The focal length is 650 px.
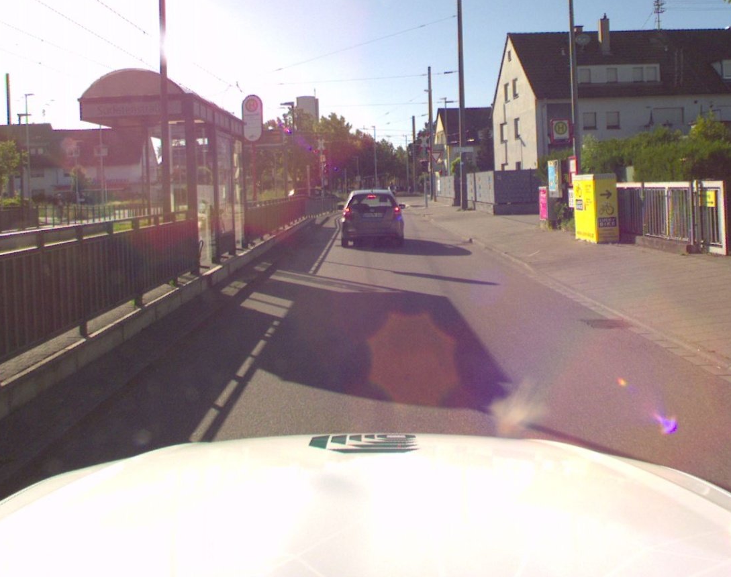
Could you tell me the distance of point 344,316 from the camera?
312 inches

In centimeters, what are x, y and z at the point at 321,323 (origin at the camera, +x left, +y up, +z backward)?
(49, -36, -752)

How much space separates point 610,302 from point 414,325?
9.24 ft

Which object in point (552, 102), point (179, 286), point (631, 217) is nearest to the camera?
point (179, 286)

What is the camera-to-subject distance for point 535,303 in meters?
8.66

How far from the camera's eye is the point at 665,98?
4004 cm

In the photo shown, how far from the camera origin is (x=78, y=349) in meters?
5.38

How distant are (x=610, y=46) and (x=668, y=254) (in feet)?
118

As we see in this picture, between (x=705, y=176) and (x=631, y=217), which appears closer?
(x=705, y=176)

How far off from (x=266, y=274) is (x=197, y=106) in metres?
3.41

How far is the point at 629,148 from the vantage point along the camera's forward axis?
16.2 metres

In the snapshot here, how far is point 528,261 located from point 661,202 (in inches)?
116

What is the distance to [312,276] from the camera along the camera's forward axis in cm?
1156

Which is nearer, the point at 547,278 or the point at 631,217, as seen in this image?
the point at 547,278

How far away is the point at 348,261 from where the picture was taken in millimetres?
13926

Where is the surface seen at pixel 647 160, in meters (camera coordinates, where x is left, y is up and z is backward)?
(-5.87, 2.67, -13.42)

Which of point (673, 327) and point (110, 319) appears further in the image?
point (673, 327)

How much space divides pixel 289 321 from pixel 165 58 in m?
3.99

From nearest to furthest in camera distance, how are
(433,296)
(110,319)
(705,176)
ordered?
(110,319)
(433,296)
(705,176)

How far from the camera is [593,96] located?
39.1 meters

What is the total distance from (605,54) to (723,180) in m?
35.8

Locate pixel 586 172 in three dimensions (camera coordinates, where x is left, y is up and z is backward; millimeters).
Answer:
(-5741, 3007, -16794)

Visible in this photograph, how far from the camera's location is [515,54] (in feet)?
140
